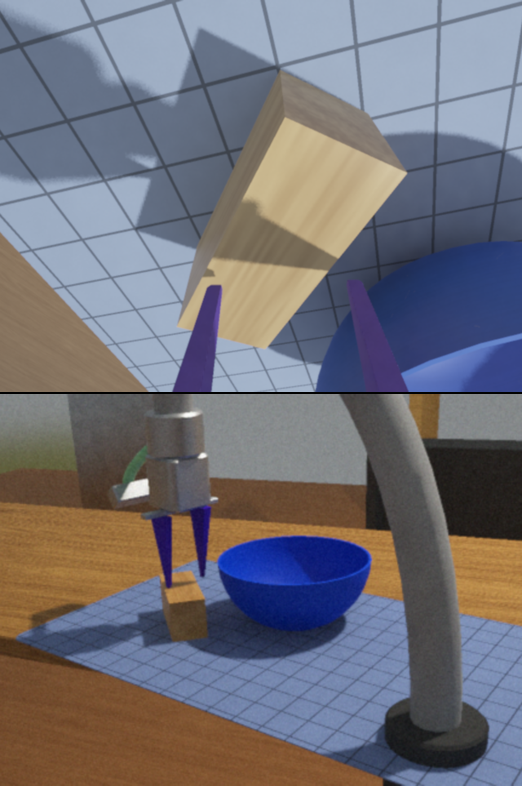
Estimate depth: the bowl located at column 490, row 312. Answer in mm.

around 110 mm

Give me the depth of the block located at column 288, row 209. Answer in mm.

around 113 mm

Find the depth of the spot at column 81, row 332. Answer in mm.

around 1696 mm

I want to know how far the spot at column 171, row 348 is from the camera. Answer in mm.

around 250 mm

How far does the spot at column 456, row 35 lie from the point of view of this shot, in mm?

around 127 mm

Is the spot at column 457, row 126 located more distant from the camera compared to the spot at column 298, row 329? Reply YES or NO.

NO

